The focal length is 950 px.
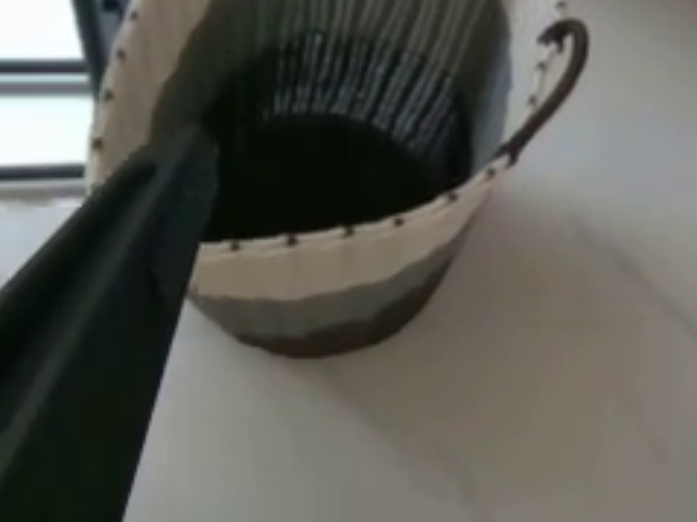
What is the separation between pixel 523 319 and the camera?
4.571ft

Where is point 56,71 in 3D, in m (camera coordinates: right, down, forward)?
(-0.391, -0.262, 1.337)

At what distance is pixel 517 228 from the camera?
142.7 cm

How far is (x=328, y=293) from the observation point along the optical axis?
3.497 feet

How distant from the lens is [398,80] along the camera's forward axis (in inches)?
53.34

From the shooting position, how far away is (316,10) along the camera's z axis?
1.303m

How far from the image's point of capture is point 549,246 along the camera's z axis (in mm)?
1427

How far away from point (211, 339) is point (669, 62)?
888mm

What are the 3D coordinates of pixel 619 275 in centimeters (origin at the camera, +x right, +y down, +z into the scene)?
(42.4, 2.3, 143.4)

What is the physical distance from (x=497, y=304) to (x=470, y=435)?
19.4 cm

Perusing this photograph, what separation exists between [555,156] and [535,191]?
0.072 m

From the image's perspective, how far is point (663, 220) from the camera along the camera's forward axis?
1469mm

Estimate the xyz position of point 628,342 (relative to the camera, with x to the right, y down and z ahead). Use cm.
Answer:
(42.8, 12.5, 140.5)

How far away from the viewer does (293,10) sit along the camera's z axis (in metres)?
1.295

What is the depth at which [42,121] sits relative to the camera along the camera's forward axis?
4.400 ft
